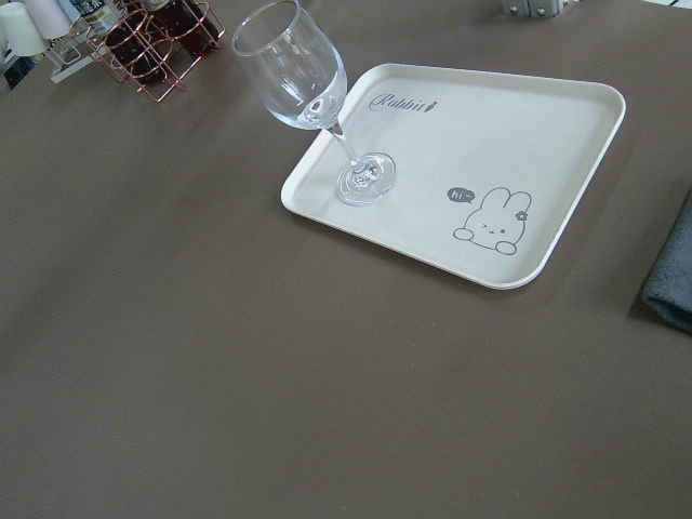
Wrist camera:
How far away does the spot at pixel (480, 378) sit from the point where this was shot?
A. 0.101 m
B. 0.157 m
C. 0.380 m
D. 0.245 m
C
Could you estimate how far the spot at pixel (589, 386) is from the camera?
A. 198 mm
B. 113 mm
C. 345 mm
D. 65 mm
C
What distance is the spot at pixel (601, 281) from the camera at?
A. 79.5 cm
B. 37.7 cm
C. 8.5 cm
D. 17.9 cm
B
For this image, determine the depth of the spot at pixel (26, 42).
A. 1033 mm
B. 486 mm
A
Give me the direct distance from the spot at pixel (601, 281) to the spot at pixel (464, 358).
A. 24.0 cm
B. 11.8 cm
B
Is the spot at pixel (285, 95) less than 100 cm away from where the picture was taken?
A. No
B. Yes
B
